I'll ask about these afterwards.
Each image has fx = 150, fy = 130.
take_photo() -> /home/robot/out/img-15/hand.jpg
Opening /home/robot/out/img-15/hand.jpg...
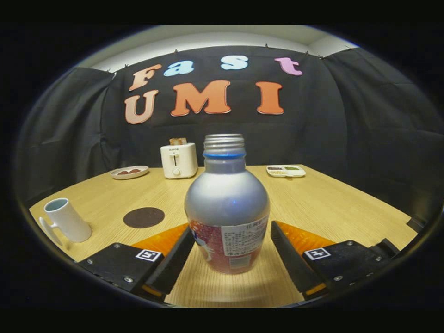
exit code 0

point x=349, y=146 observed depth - 66.8 cm
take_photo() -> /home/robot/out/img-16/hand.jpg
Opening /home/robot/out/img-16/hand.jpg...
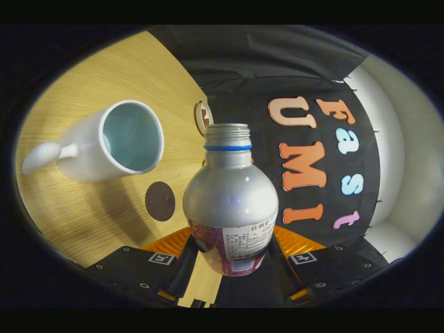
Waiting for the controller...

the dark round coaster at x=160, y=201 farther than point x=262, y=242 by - 20.1 cm
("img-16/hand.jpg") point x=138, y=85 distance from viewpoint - 24.2 cm
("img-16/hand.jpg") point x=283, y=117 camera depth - 78.6 cm
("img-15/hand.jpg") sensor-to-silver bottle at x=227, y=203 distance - 9.7 cm
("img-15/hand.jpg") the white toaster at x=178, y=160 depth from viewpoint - 59.4 cm
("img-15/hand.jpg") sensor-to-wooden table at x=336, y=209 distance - 25.6 cm
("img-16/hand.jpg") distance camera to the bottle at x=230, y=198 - 8.6 cm
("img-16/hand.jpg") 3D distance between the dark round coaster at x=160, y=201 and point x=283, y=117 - 81.2 cm
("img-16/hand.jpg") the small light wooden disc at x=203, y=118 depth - 66.7 cm
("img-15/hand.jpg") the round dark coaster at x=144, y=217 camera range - 29.0 cm
